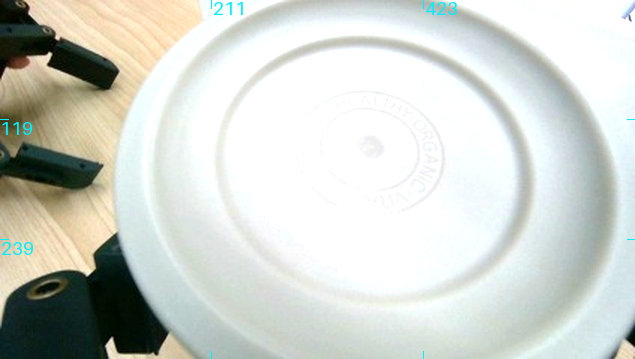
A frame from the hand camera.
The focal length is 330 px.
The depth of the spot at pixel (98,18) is 31.9 cm.
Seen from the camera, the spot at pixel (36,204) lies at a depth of 20.2 cm.
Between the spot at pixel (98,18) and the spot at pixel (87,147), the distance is 17.1 cm.
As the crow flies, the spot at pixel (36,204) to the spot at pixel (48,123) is 7.4 cm.
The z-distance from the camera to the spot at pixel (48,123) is 24.1 cm.
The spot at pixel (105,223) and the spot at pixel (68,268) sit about 3.0 cm from each other.
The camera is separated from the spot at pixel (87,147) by 23.0 cm.
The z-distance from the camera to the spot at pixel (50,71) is 27.3 cm.
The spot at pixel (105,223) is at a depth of 19.6 cm.
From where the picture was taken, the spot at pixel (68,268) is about 18.1 cm away.
